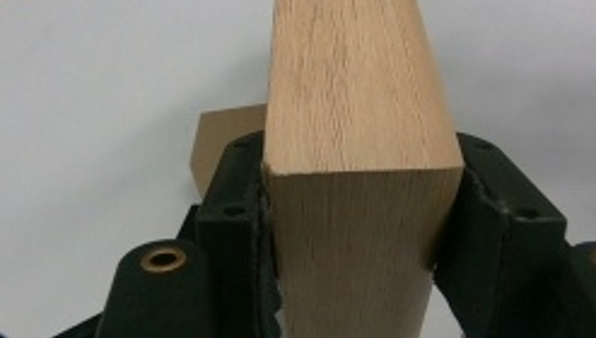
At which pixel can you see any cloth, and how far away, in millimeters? This photo doesn't show any cloth.
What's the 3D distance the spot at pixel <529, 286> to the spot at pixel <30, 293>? The distance from the spot at pixel <529, 286> to the spot at pixel <30, 293> is 186 millimeters.
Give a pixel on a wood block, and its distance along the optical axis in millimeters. <346, 112>, 79 millimeters
